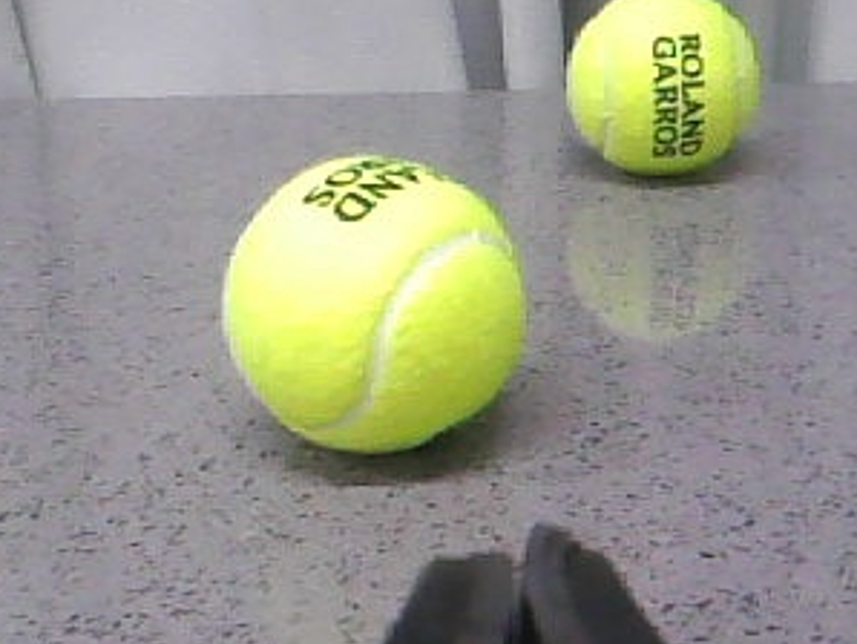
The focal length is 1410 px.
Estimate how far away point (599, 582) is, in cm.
11.2
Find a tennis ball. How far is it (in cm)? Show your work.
Location: (375, 288)
Opposite edges: (222, 303), (521, 303)
Apparent size = 521 - 222 = 299 px
Actual size ~ 6.6 cm
Depth = focal length * actual size / apparent size = 1410 * 6.6 / 299 = 31.1 cm
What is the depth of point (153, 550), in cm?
29.6
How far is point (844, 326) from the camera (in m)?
0.39
